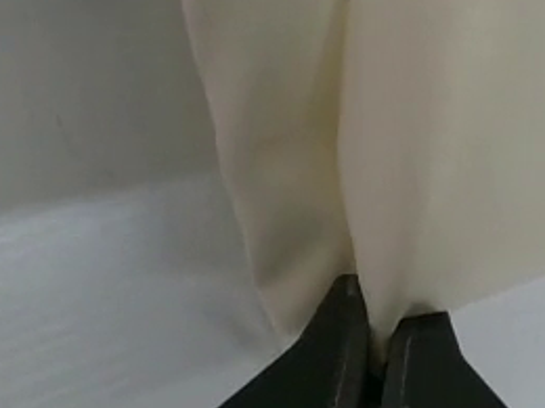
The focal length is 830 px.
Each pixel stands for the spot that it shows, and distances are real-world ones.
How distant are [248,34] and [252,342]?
68 millimetres

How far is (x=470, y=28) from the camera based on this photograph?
0.155m

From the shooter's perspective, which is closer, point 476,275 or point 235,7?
point 235,7

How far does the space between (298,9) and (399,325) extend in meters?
0.060

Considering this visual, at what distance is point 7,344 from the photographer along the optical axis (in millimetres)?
156

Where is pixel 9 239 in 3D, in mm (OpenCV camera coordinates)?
(-43, 6, 146)

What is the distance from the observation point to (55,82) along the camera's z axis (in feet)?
0.448

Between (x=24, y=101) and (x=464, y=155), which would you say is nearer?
(x=24, y=101)

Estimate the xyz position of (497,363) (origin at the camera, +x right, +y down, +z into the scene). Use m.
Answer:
(0.063, 0.045, 0.225)

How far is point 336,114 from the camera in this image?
0.158 metres

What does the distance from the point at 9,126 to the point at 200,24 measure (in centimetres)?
3.4

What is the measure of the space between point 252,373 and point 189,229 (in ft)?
0.137

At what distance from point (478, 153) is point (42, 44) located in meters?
0.088

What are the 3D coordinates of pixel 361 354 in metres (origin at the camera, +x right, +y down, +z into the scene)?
(0.012, 0.020, 0.110)

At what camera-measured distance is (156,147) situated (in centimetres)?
14.8

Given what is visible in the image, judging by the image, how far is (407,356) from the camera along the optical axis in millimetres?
104

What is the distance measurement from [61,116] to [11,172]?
0.012 m

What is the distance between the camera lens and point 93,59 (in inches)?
5.40

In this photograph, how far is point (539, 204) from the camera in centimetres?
18.6

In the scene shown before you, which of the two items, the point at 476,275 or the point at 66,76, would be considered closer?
the point at 66,76

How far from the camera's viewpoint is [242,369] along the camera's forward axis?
0.181 metres
